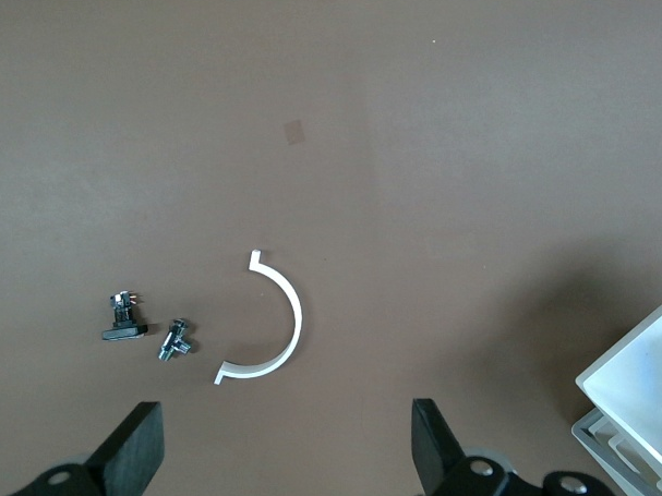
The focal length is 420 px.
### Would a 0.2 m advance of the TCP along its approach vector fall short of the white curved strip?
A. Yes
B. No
A. Yes

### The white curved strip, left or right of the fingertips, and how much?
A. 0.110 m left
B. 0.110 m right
A. 0.110 m left

